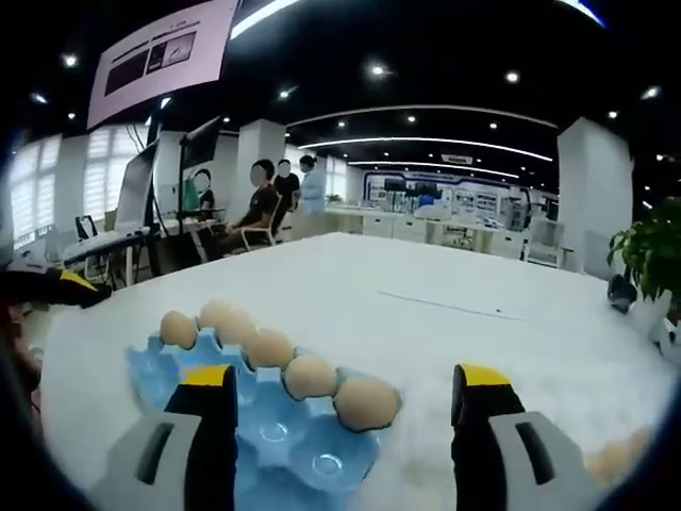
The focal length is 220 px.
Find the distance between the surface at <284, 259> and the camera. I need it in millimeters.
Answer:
613 mm
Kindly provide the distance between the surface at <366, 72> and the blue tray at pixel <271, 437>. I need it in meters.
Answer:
3.803 m
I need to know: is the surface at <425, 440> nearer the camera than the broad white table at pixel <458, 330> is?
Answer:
yes
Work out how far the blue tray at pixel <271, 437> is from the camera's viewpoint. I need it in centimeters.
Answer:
10.1 cm
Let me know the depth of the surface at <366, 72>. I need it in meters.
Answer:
2.450 m
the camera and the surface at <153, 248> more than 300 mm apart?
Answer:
yes
